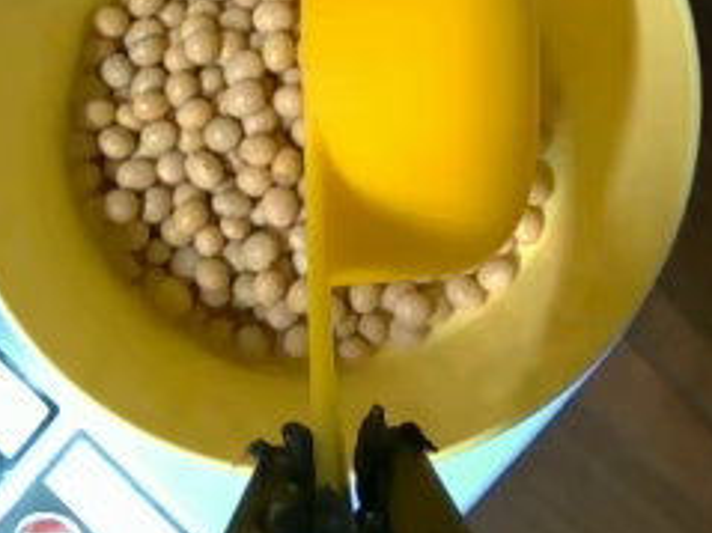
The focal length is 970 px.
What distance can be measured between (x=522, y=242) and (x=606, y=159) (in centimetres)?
2.5

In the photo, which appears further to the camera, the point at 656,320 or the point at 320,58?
the point at 656,320

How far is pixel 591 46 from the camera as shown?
168 millimetres

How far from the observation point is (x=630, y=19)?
154mm

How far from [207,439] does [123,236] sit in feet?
0.150

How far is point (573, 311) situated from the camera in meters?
0.161

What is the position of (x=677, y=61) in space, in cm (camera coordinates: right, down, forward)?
(4.8, -3.1, 14.5)

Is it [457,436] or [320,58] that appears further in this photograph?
[457,436]

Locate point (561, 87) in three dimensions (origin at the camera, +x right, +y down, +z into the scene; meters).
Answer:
(0.039, -0.034, 0.182)

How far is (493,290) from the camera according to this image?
186mm

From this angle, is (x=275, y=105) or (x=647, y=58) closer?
(x=647, y=58)

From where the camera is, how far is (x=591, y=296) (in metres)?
0.159

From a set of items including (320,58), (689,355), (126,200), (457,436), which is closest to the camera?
(320,58)

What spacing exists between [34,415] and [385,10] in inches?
5.41

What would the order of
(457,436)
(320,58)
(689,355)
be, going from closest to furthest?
(320,58), (457,436), (689,355)

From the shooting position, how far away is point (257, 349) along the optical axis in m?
0.181

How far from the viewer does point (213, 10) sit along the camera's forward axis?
182 mm

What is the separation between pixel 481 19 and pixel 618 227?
0.055 meters

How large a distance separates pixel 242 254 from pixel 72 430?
0.215ft

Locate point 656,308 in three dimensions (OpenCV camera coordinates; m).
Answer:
(0.069, 0.009, 0.229)

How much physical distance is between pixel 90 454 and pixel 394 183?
123mm

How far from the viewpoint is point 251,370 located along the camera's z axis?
178 millimetres

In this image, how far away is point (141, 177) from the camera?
17.8 cm
